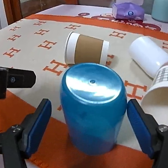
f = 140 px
Q1. Measure the width of the blue plastic cup at <93, 109> from the image. Answer in metres. Format: JSON
A1. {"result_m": 0.056}

